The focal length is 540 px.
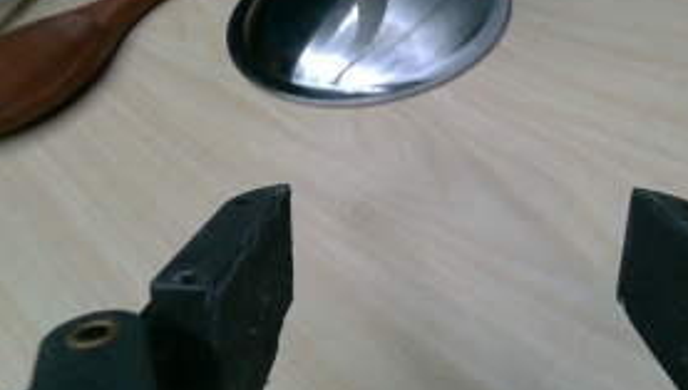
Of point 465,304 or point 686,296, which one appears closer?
point 686,296

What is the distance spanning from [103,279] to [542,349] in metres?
0.156

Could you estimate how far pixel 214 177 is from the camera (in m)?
0.228

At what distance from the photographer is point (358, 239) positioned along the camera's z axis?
19.6cm

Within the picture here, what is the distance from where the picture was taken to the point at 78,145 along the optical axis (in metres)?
0.258

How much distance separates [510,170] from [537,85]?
49 millimetres

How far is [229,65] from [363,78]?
0.072 meters

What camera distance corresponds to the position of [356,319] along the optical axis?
0.582ft

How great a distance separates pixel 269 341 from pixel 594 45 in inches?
8.37

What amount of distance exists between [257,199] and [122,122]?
0.632 feet

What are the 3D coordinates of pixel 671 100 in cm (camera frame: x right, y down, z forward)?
(13.4, -3.8, 20.5)

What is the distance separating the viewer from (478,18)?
25.3 cm

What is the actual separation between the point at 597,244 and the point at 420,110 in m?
0.092

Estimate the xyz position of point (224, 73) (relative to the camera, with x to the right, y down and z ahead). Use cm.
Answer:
(-5.7, -6.0, 27.0)

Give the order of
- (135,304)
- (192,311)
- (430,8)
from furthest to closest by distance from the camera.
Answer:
(430,8), (135,304), (192,311)

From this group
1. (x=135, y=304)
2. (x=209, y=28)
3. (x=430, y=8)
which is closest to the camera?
(x=135, y=304)

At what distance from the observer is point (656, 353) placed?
8.4 cm

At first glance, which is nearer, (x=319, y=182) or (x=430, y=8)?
(x=319, y=182)

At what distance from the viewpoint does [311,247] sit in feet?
0.650

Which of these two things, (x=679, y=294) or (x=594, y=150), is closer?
(x=679, y=294)

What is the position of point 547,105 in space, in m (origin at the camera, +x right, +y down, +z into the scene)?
(0.085, -0.037, 0.217)

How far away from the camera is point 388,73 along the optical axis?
0.243 m

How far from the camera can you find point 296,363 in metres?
0.172
